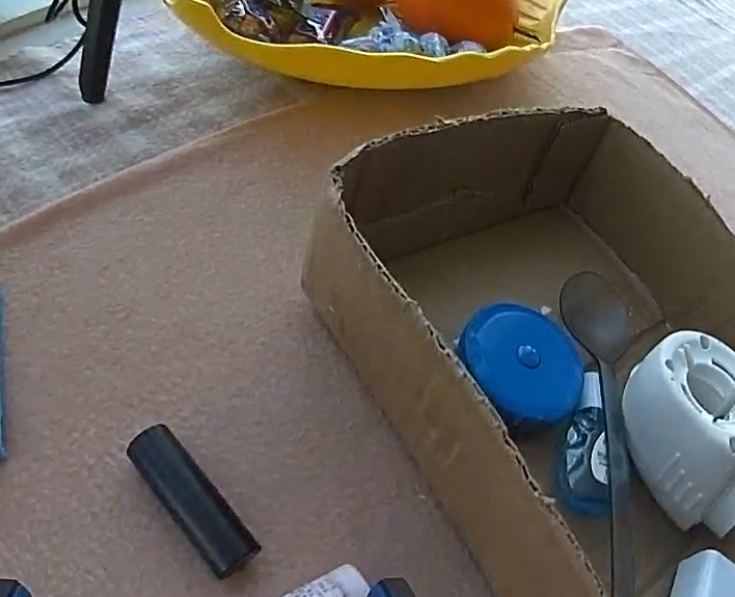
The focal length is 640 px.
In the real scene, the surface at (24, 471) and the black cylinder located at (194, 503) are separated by 6 cm, point to point.
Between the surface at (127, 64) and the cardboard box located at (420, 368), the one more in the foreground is the cardboard box located at (420, 368).
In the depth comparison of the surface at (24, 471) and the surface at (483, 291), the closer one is the surface at (24, 471).
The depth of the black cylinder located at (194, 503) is 18 cm.
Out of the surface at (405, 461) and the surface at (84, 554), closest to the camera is the surface at (84, 554).
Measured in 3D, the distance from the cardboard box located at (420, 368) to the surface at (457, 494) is 4 cm.
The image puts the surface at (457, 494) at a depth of 19 cm.
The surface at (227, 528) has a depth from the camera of 18 cm.
